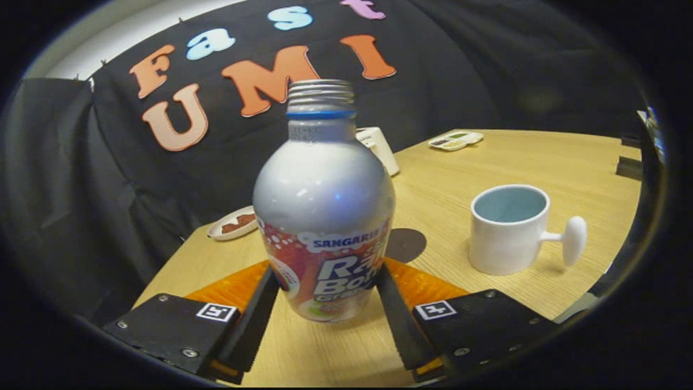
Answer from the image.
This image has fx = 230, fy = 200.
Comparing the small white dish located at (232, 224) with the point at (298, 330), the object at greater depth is the small white dish located at (232, 224).
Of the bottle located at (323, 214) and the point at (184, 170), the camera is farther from the point at (184, 170).
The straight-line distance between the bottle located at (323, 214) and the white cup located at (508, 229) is 15.7 cm.
